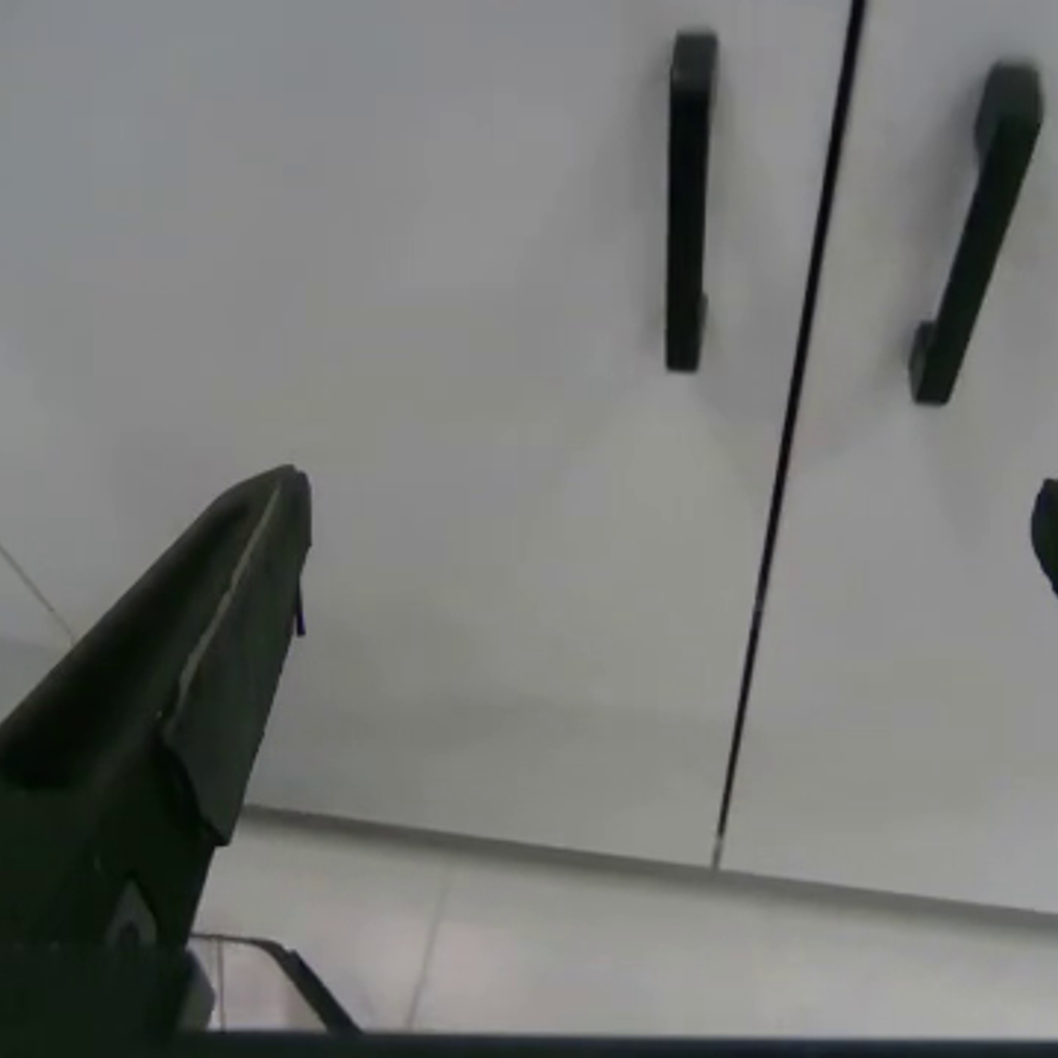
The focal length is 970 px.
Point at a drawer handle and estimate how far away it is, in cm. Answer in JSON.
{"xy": [1012, 86], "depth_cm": 24.4}
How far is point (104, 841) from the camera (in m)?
0.07
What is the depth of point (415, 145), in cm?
28.3
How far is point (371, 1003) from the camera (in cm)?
72.5
